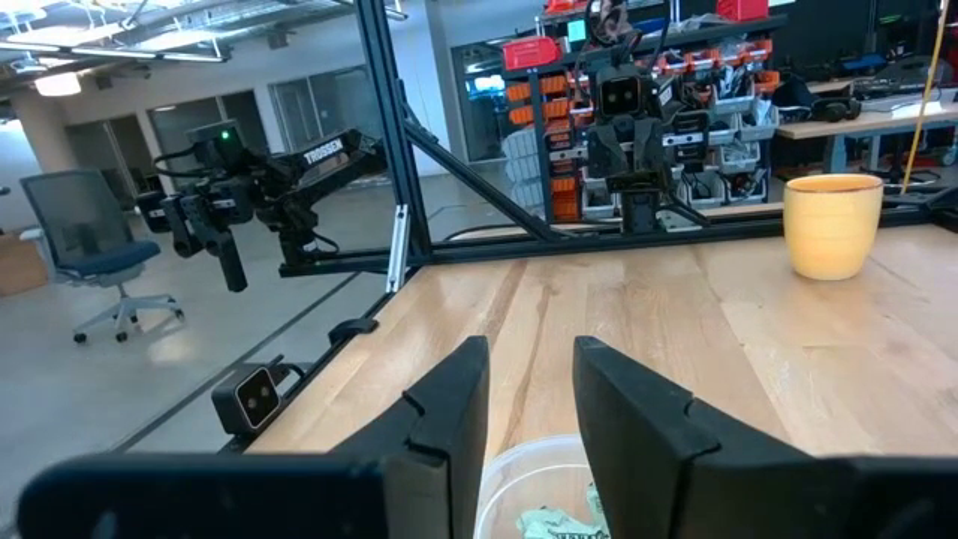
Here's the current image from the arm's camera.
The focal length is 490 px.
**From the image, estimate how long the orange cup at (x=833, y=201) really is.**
Roughly 4.7 in.

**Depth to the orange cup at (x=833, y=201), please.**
The orange cup at (x=833, y=201) sits about 19.3 in away.

